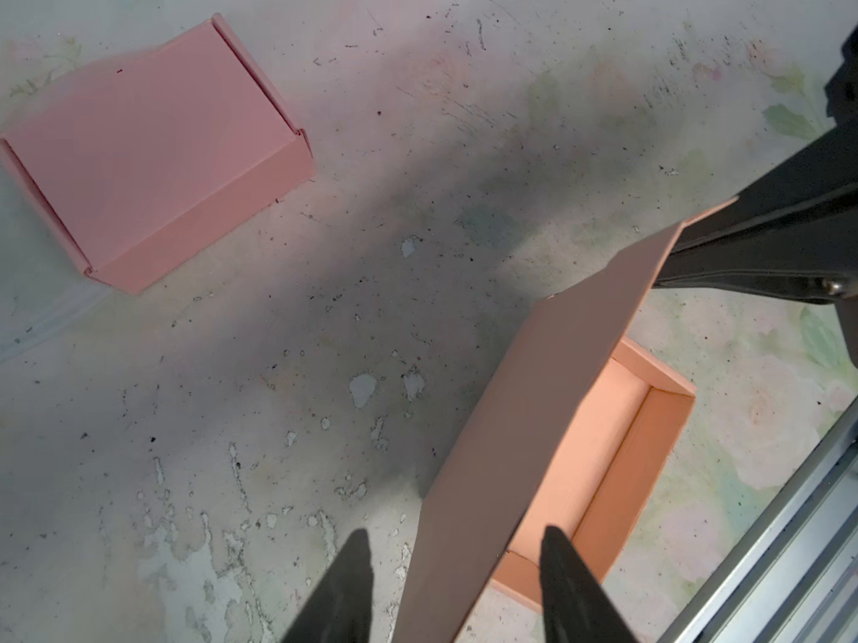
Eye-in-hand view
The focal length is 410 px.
Q: Vertically, in the tool's frame, how far is it from the tool tip's line to the closed pink box at column 152, row 153 in inches? Reply in plain English.
A: Target offset 2.0in up.
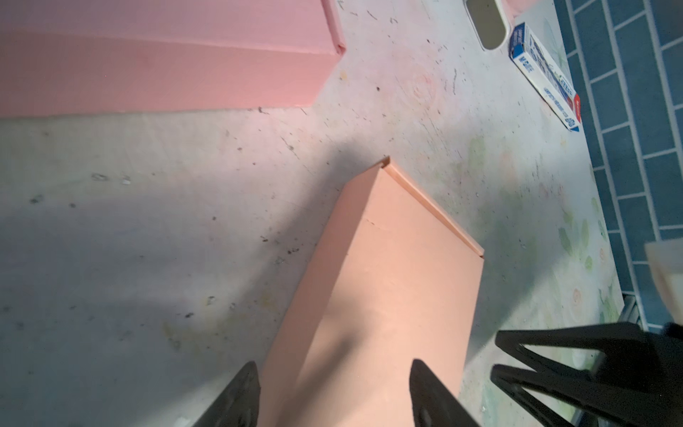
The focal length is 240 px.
Q: Vertically, in the tool's frame, how far is it from the tool tip's line to the pink box at column 158, row 55 in inches? Reply in plain English.
A: Target offset 4.1in up.
